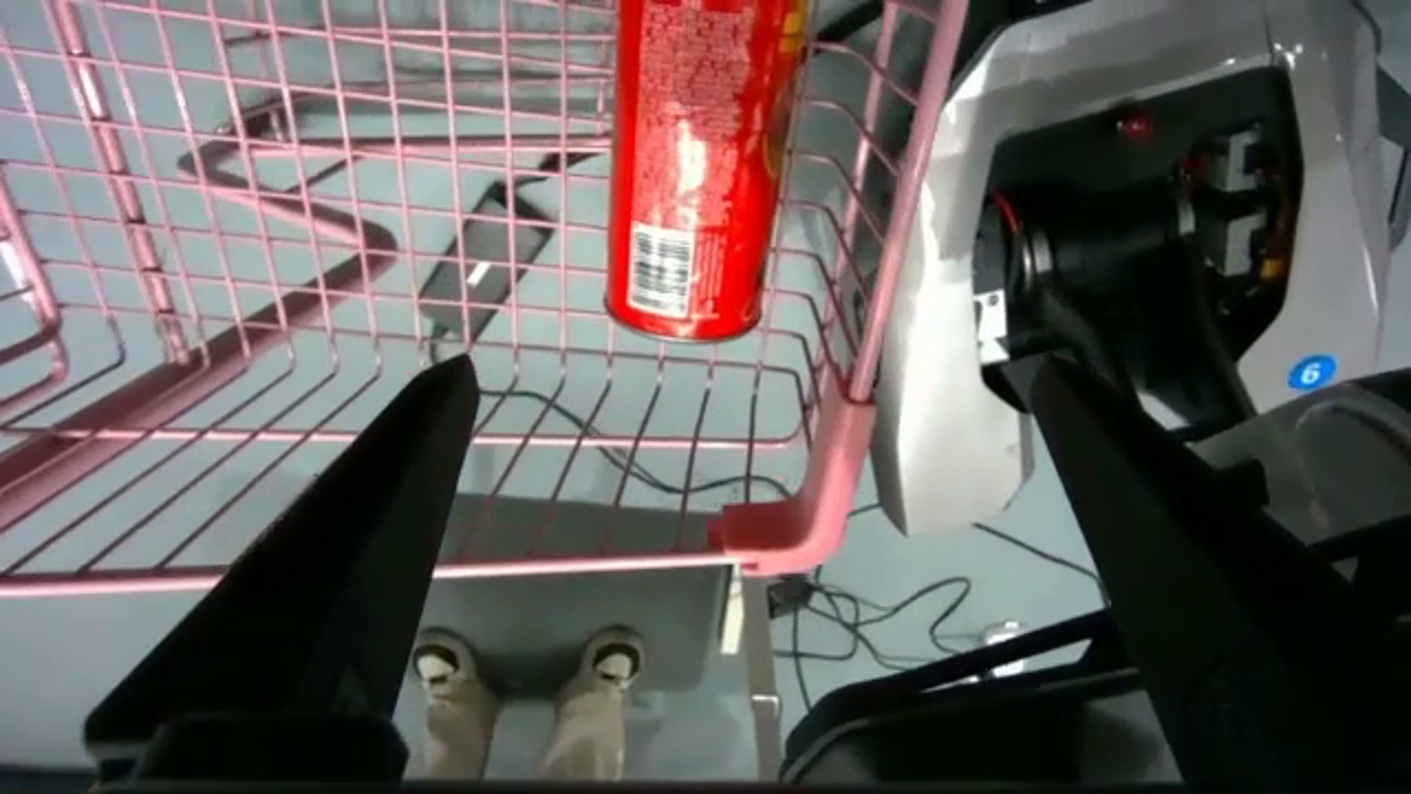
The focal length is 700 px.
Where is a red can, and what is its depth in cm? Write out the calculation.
Position in the image: (695, 179)
Opposite edges: (613, 164), (780, 172)
Size in pixels = sqrt((780 - 613)^2 + (172 - 164)^2) = 167 px
Real size: about 5.9 cm
Depth = focal length * real size / size in pixels = 700 * 5.9 / 167 = 24.7 cm
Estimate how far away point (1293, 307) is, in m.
0.76
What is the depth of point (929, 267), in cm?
72.2
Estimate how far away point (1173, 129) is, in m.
0.66
